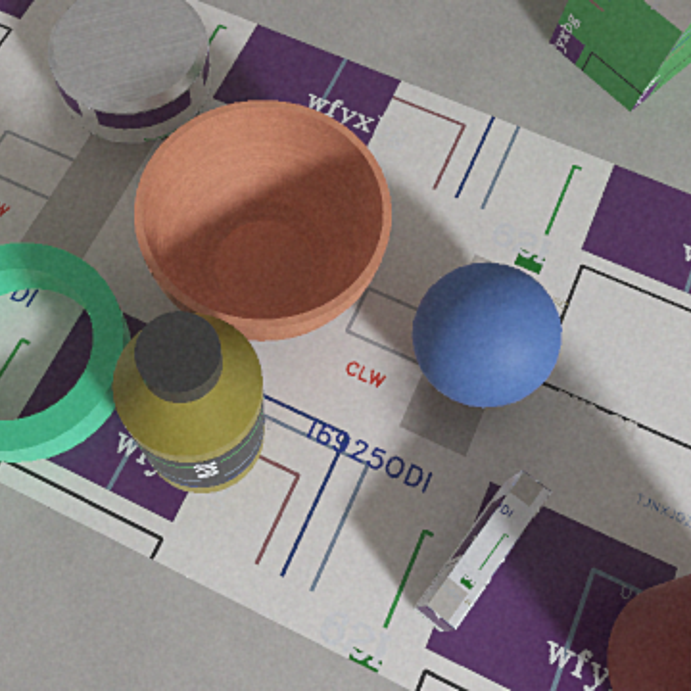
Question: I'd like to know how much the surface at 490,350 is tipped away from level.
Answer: Approximately 34°.

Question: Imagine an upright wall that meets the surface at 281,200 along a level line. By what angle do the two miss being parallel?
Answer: Approximately 48°.

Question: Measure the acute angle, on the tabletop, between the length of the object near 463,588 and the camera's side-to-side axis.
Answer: Approximately 52°.

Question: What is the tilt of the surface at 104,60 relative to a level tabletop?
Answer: Approximately 0°.

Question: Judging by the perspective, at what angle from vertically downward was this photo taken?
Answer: Approximately 21°.

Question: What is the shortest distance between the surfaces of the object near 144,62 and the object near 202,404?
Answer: Approximately 5 inches.

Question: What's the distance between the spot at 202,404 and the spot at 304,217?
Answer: Approximately 6 inches.

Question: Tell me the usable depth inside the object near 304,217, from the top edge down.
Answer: Approximately 2 inches.

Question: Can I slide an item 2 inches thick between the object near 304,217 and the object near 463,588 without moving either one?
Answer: Yes.

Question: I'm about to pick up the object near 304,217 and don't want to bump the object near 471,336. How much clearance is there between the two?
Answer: Approximately 1 inch.

